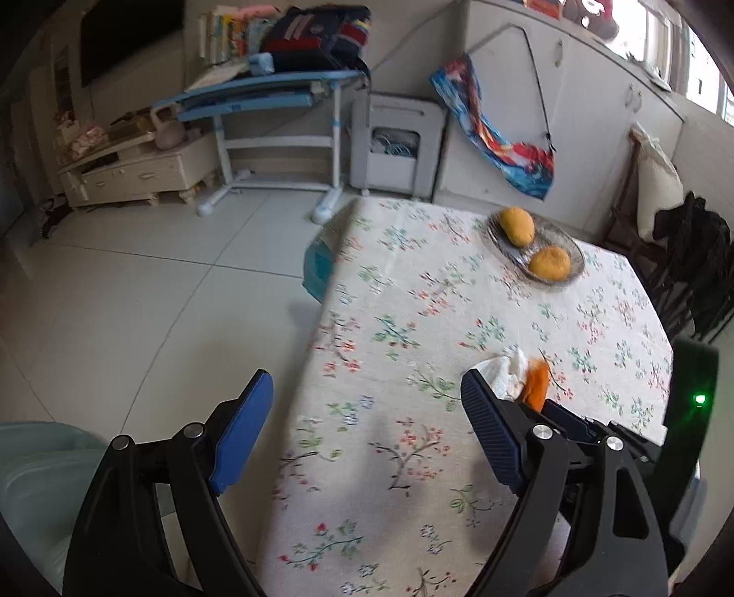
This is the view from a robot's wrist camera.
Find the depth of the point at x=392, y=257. about 0.290 m
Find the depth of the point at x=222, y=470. about 0.060 m
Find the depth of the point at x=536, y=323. about 0.248 m
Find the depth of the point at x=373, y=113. about 0.905 m
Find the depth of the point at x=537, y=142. about 0.830 m
